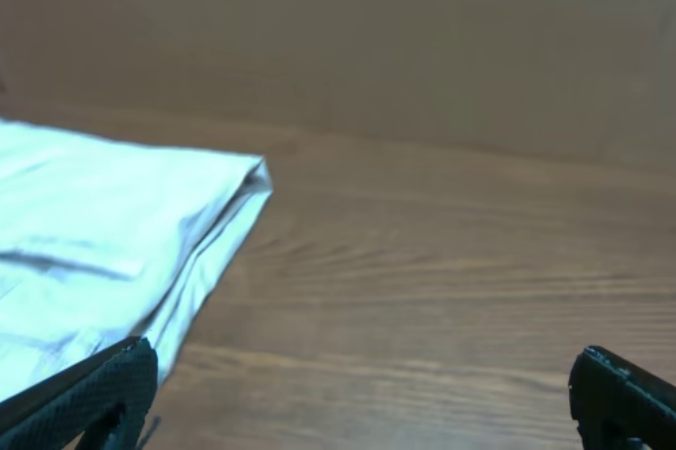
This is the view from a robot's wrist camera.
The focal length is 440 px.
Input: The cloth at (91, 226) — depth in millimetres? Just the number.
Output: 299
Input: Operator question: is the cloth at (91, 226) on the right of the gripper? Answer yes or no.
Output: No
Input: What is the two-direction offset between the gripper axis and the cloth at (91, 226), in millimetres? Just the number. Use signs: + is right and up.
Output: (-190, -71)
